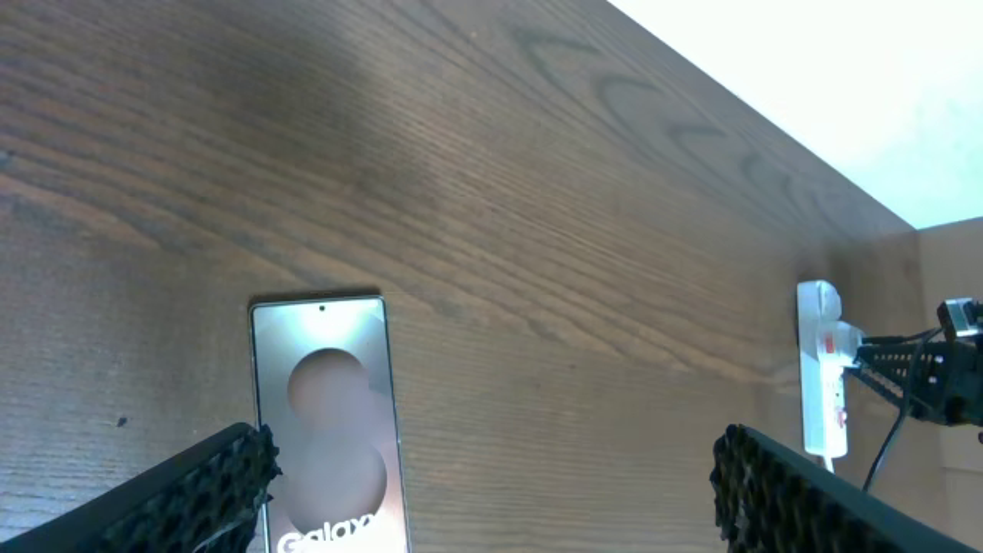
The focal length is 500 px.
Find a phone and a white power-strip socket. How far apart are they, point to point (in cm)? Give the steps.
Phone: pixel (323, 367), depth ≈ 28.7 cm
White power-strip socket: pixel (831, 338), depth ≈ 56.6 cm
Difference across the image ≈ 48.4 cm
Depth difference = 56.6 - 28.7 = 27.9 cm
Distance = √(difference across the image² + depth difference²) = √(48.4² + 27.9²) = 55.9 cm
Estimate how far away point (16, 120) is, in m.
0.235
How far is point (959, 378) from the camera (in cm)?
47.0
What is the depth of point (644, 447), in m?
0.430
